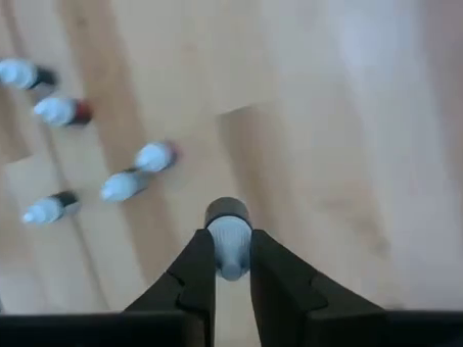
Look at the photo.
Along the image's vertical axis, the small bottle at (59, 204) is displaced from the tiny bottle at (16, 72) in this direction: down.
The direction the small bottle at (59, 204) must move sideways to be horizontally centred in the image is right.
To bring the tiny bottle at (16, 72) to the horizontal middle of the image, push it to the right.
